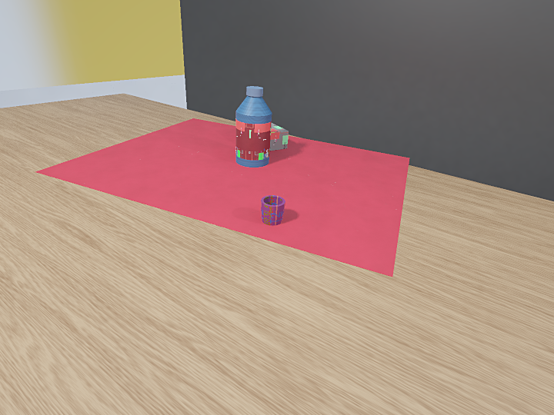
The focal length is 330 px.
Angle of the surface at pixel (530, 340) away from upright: 90°
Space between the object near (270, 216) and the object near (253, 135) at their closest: 7.0 inches
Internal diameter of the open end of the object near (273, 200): 1.0 inches
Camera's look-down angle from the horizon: 29°
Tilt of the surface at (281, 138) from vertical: 0°
